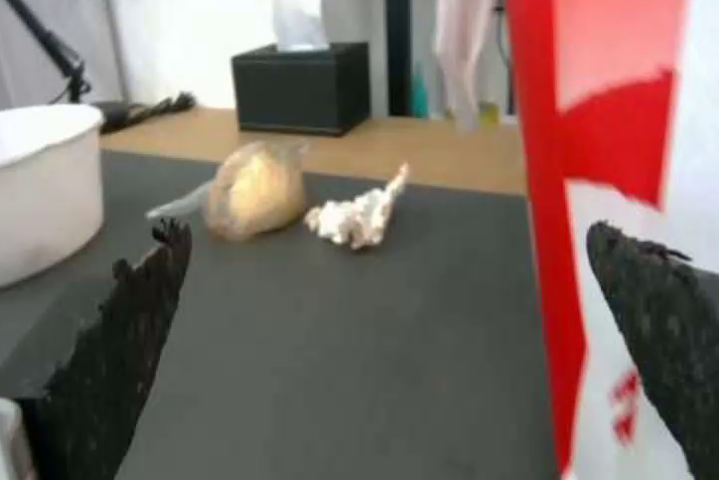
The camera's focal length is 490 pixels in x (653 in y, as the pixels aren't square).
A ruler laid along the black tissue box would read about 0.228 m.
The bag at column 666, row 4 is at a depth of 0.142 m.
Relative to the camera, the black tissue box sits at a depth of 0.756 m.
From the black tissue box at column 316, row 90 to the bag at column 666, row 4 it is 0.644 m.
